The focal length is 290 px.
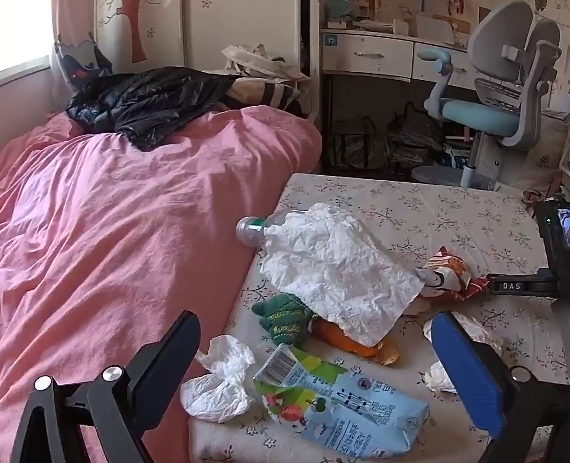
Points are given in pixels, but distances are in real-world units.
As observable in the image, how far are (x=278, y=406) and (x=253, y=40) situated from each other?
1.336 metres

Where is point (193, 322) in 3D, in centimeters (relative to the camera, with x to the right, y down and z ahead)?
(-3.8, 3.7, 10.9)

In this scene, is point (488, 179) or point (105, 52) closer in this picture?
point (488, 179)

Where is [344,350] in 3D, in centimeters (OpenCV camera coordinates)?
(5.4, 11.2, 25.0)

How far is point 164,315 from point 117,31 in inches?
64.47

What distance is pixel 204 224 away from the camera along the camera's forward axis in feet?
1.192

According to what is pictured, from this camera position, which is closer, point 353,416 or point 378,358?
point 353,416

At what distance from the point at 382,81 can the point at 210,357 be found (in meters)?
1.766

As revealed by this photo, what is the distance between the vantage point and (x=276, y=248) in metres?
0.314

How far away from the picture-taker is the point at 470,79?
989mm

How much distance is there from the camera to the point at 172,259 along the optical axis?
29.6 centimetres

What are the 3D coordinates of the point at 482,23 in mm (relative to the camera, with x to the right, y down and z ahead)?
(562, -630, 527)

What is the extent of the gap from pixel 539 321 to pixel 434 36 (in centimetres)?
169.5

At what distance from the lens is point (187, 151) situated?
56.3 cm

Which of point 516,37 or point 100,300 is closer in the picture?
point 100,300

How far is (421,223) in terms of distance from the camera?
1.380ft

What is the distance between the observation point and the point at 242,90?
2.563 ft

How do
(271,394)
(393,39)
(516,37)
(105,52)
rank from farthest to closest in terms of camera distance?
(105,52) → (393,39) → (516,37) → (271,394)

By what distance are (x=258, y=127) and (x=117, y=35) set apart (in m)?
1.250

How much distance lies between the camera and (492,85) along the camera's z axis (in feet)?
2.119

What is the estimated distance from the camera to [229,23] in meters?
1.045

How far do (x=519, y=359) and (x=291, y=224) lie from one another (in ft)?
0.963

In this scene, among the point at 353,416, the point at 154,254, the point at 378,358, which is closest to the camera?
the point at 353,416
